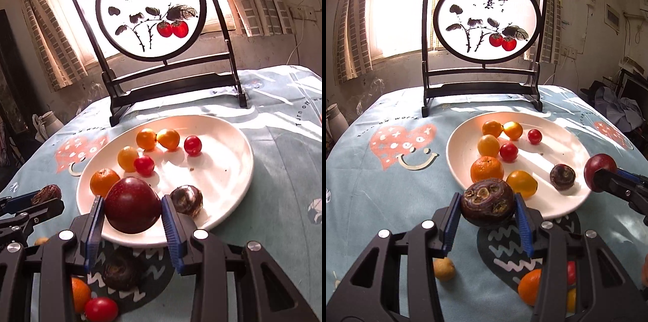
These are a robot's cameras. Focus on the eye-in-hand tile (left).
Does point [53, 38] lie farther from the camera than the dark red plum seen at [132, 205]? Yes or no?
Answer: Yes.
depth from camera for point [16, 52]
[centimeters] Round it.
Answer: About 101 centimeters.
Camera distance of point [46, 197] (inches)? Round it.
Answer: About 6 inches.
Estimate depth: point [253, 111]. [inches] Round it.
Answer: About 13 inches.
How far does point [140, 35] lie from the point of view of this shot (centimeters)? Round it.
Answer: About 39 centimeters.
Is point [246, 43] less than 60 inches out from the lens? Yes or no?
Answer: Yes.
